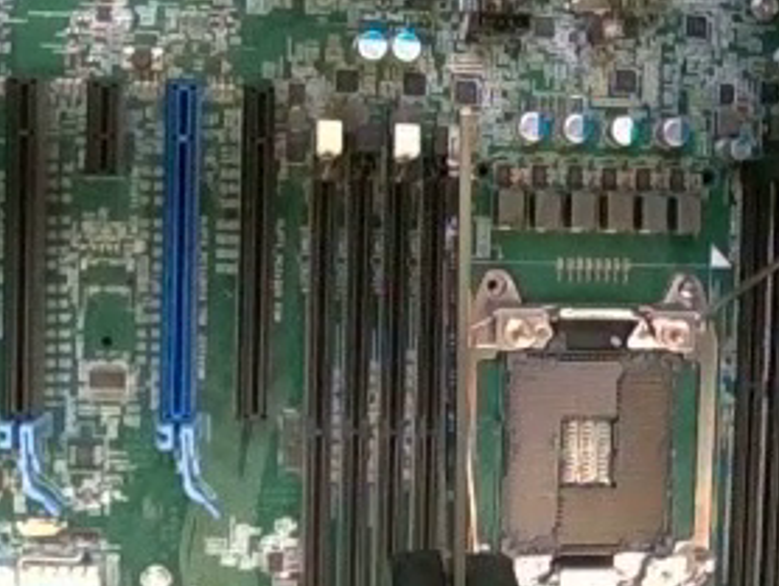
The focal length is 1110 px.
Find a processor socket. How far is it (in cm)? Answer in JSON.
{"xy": [589, 444], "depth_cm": 31.5}
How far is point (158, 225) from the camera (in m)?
0.30
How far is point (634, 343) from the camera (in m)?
0.32
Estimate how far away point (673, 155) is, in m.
0.32
